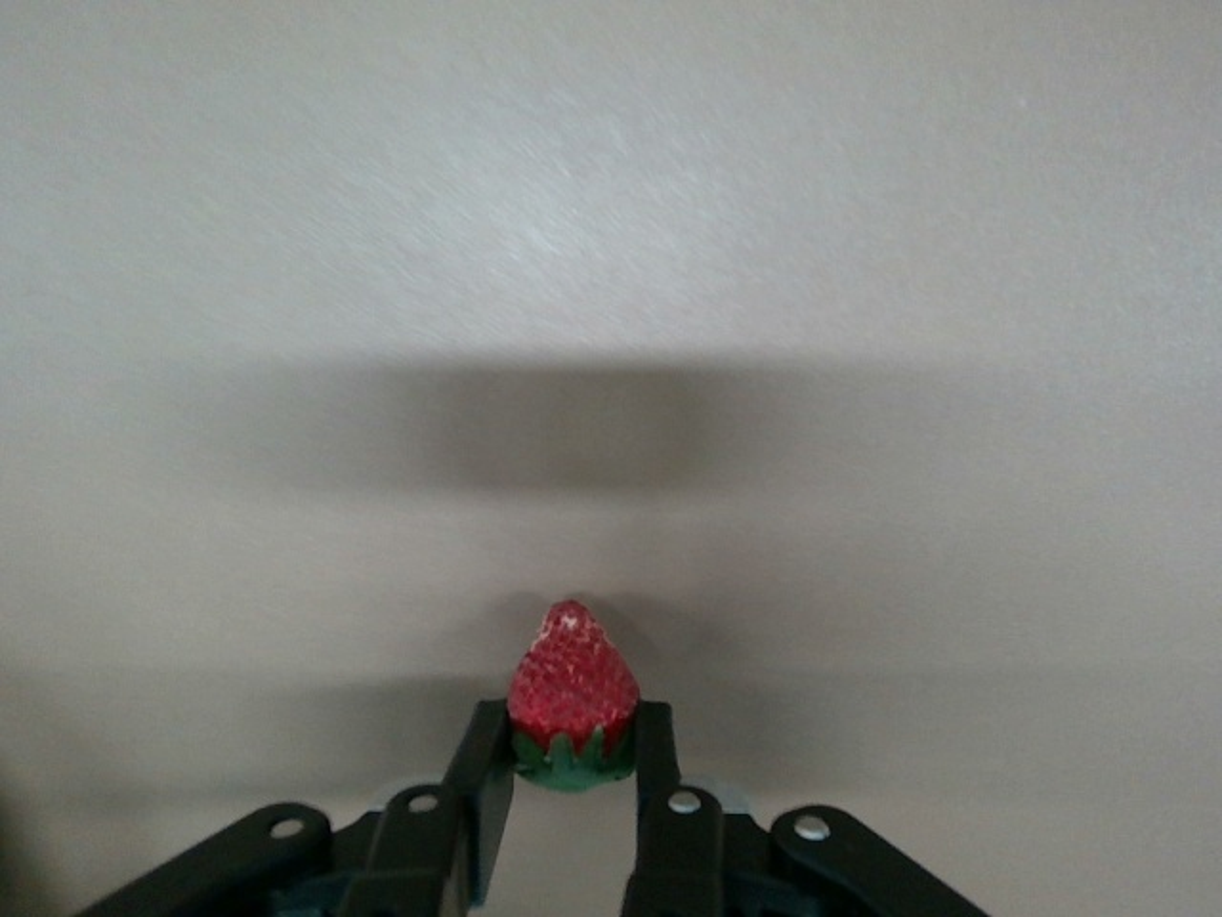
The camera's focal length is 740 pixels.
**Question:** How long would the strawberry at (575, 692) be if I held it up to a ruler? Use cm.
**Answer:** roughly 3.7cm

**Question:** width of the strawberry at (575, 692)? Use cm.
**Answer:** roughly 2.6cm

